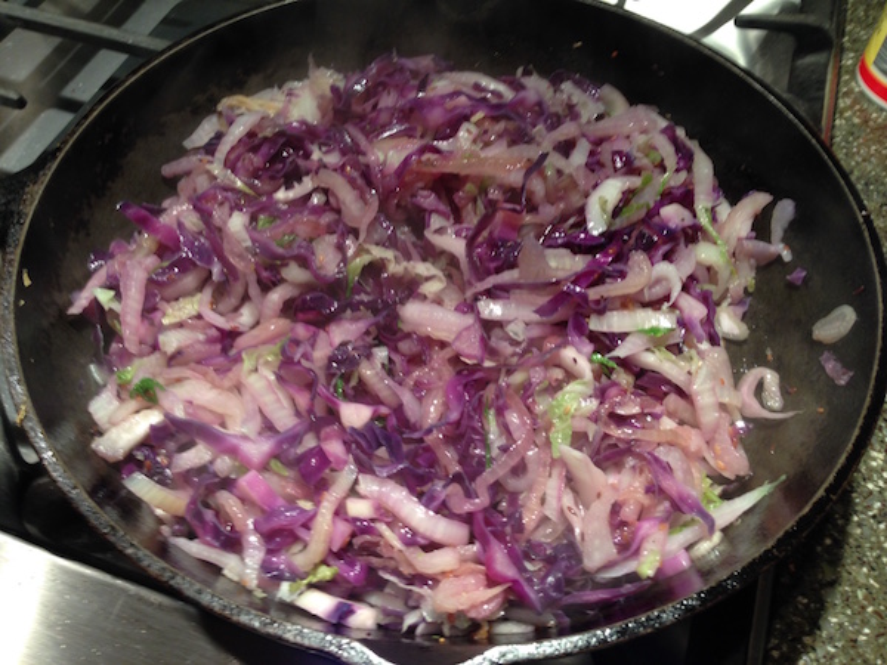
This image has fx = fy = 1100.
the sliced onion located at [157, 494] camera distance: 36 cm
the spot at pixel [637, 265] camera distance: 39 cm
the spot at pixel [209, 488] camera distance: 36 cm
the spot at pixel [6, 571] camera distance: 35 cm
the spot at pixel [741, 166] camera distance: 42 cm
